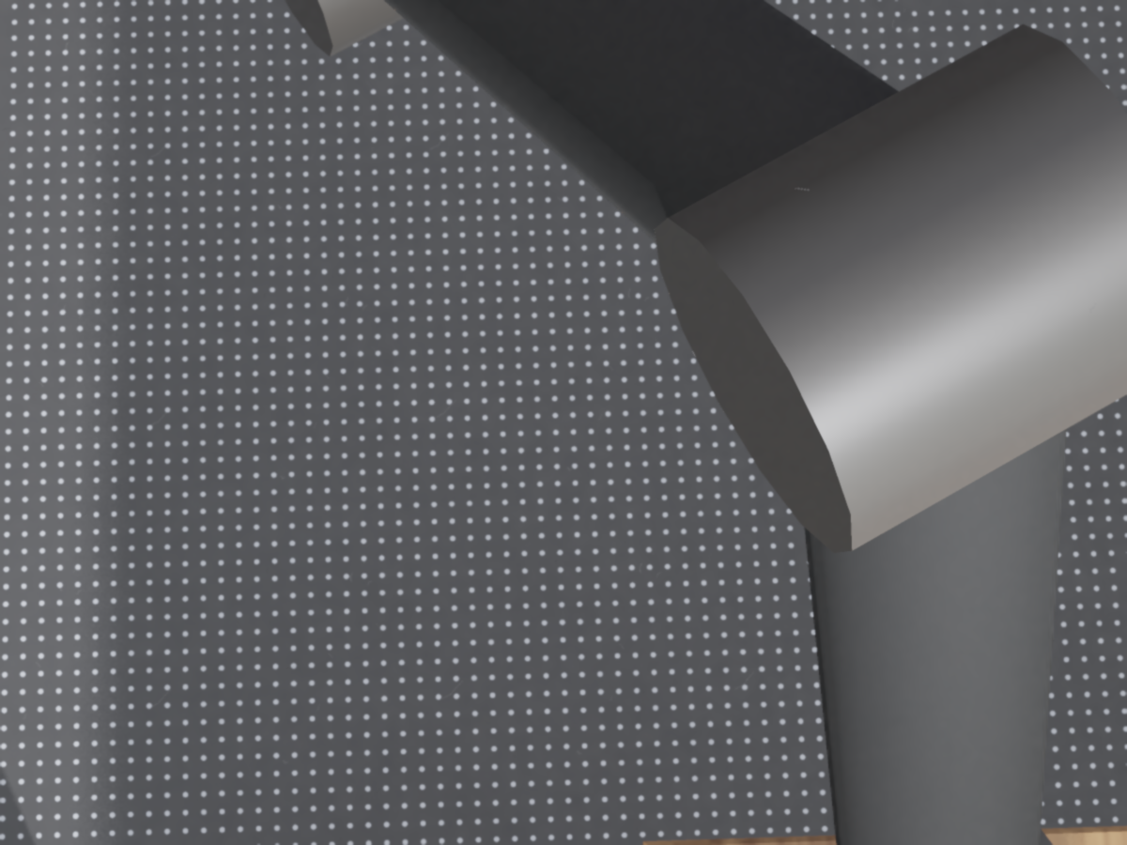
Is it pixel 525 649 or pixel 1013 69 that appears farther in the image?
pixel 525 649

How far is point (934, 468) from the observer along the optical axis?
0.48m

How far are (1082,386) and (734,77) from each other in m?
0.09

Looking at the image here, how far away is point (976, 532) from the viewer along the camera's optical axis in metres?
0.53

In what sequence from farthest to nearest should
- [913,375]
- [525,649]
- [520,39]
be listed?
1. [525,649]
2. [520,39]
3. [913,375]

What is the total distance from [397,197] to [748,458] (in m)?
0.27

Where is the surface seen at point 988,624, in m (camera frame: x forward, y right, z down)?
(0.564, 0.077, 0.037)

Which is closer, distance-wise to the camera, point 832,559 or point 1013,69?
point 1013,69

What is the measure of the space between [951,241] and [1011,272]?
10mm

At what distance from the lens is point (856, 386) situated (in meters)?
0.47

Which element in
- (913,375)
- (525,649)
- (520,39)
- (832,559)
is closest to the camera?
(913,375)

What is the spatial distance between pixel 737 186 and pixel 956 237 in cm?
3.7

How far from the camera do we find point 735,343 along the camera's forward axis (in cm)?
48.9

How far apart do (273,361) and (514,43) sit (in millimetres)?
1318

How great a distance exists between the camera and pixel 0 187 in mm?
1933

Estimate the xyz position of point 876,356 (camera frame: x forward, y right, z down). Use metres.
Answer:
(0.468, 0.047, -0.010)

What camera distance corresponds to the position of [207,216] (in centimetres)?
192.9

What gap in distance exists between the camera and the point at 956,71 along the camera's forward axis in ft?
1.61

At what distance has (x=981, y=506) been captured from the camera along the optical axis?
1.706 feet

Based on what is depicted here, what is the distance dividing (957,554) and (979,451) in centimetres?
5.4

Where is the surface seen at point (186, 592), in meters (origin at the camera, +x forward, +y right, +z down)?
(1.865, -0.225, 0.102)

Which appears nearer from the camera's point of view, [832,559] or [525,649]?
[832,559]

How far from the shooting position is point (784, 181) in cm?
48.3
